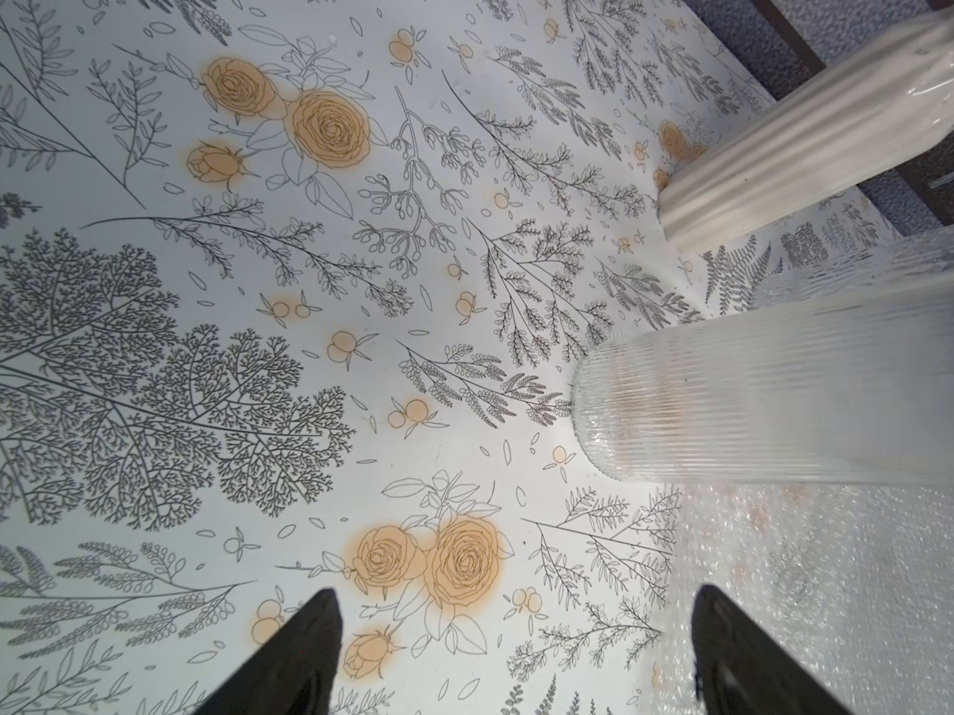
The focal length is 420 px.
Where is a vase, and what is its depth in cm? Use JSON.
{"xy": [883, 104], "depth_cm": 19.1}
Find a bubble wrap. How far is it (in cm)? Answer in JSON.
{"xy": [908, 589], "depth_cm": 38.8}
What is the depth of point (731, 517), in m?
0.306
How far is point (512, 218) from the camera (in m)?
0.255
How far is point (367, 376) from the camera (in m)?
0.206
